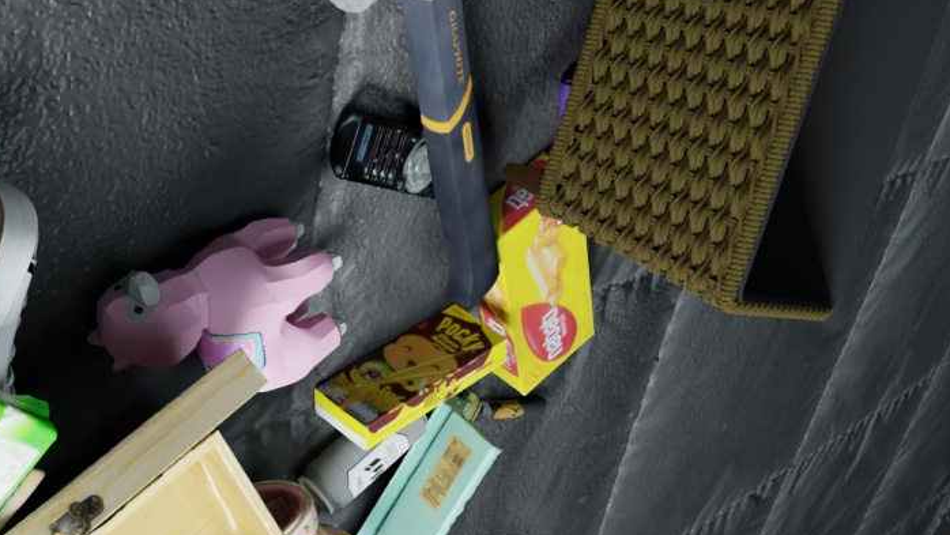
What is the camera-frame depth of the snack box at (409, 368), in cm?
95.8
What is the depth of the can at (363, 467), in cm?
98.4
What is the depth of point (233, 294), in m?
0.739
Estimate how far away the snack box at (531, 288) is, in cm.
102.5
